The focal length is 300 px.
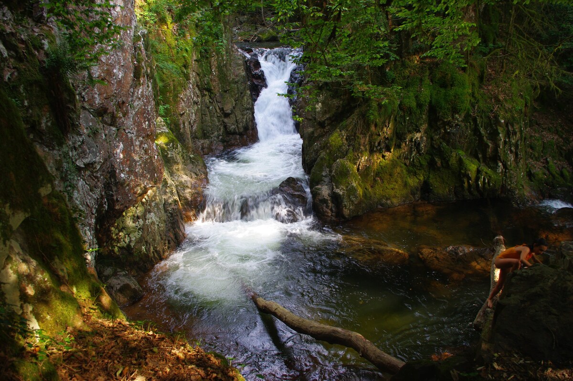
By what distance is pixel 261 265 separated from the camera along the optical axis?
7.99 meters

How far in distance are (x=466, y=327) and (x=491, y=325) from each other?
2.49 m

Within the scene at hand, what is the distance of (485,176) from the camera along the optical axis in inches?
463

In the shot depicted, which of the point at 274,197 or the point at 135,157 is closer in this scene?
the point at 135,157

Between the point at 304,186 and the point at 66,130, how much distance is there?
8.56 m

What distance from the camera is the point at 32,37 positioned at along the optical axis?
403 cm

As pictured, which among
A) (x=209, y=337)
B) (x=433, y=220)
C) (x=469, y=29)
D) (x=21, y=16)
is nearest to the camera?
(x=21, y=16)

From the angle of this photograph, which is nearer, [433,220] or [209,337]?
[209,337]

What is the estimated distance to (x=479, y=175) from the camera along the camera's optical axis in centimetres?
1177

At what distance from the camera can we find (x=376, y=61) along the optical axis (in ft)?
29.5

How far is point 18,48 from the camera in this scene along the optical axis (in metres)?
3.75

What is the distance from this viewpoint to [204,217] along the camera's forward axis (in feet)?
35.2

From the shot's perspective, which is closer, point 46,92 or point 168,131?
point 46,92

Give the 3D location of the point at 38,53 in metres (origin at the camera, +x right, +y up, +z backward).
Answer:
(-3.42, 1.88, -4.06)

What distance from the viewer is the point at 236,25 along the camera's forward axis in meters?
24.5

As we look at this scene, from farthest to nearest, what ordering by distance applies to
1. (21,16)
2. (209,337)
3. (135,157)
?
(135,157), (209,337), (21,16)

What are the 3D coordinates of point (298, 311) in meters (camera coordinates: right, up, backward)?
(0.25, -2.54, -6.19)

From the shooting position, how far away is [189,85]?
1352 centimetres

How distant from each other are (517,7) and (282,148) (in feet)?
39.4

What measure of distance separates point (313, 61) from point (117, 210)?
5.77 metres

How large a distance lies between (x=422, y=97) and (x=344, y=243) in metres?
7.15

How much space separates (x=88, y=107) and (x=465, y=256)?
9253 millimetres

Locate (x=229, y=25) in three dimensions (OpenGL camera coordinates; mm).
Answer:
(-3182, 9226, -16453)
